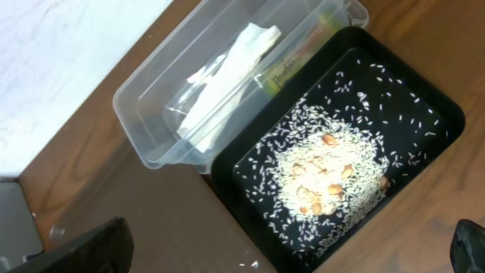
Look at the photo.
[request] What is the remaining forward travel for the fingers to reach the black tray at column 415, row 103?
1. 46 centimeters 2. 29 centimeters
[reply] 2.
[request] Lateral offset direction of the black tray relative to the TCP: left or right?
1. left 2. right
[reply] 2.
